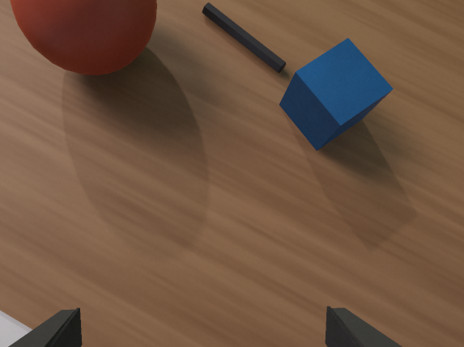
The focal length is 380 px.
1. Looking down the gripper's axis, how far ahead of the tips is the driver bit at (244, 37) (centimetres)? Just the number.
9.4
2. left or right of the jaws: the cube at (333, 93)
right
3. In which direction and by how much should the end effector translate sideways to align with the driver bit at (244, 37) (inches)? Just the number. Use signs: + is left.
-0.9
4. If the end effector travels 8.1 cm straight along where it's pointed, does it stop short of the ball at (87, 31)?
no
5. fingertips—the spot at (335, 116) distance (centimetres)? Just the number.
10.9
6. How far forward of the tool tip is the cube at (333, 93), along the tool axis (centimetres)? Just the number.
5.2
